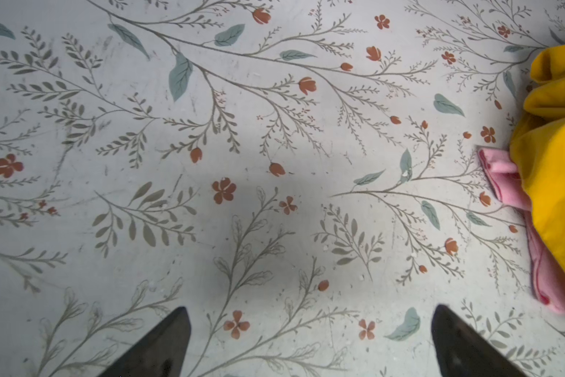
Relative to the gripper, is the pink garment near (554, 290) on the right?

Yes

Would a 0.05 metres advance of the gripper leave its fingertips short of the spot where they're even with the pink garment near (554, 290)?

Yes

